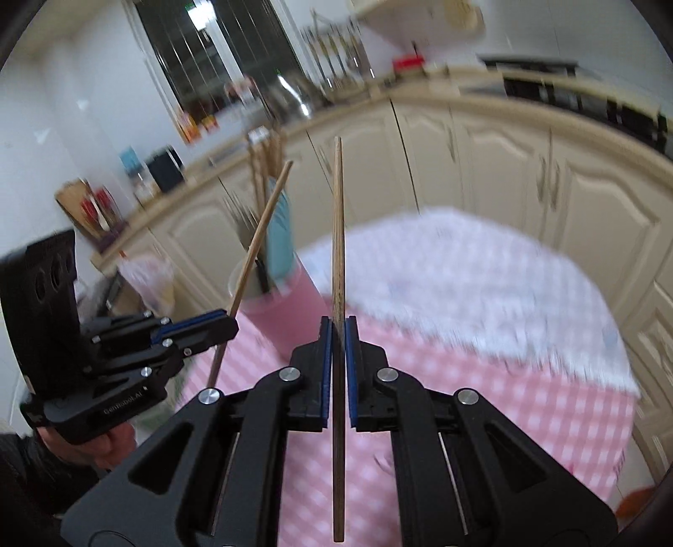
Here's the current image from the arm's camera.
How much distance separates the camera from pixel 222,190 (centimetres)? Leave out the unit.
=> 103.3
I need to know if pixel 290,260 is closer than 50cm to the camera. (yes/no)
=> yes
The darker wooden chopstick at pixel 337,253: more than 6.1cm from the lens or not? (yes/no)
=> yes
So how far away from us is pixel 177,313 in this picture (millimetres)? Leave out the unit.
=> 1158
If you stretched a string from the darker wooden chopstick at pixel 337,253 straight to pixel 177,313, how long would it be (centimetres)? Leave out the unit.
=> 135.9
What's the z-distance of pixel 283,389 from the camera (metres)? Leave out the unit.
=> 0.072
